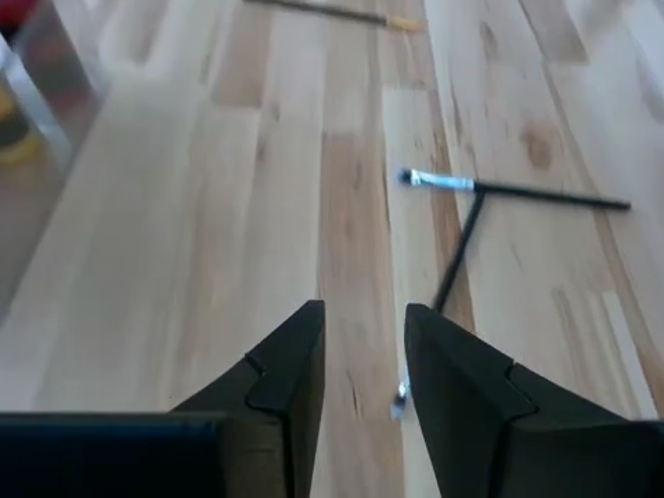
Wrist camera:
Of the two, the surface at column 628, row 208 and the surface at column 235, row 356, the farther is the surface at column 628, row 208.
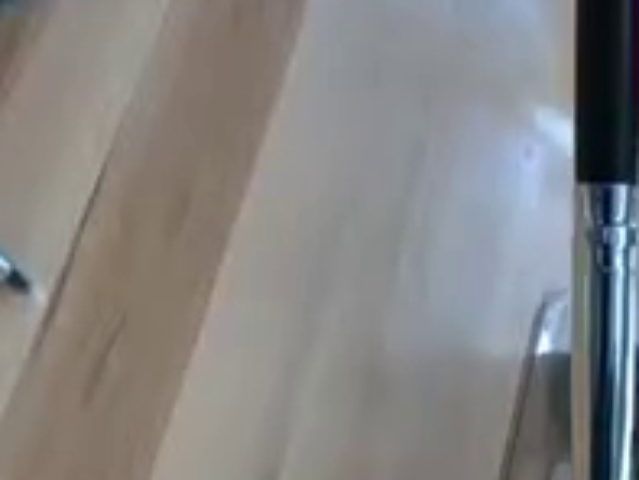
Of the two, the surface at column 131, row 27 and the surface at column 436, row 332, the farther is the surface at column 436, row 332.
